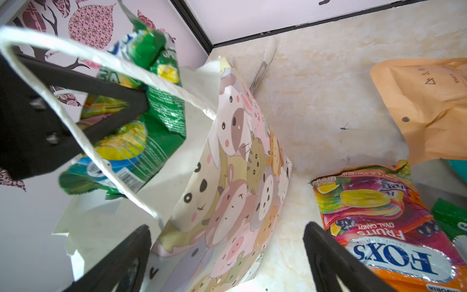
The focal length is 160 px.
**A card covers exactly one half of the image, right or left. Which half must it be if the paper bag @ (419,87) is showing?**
Left

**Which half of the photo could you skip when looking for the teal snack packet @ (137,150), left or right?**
Right

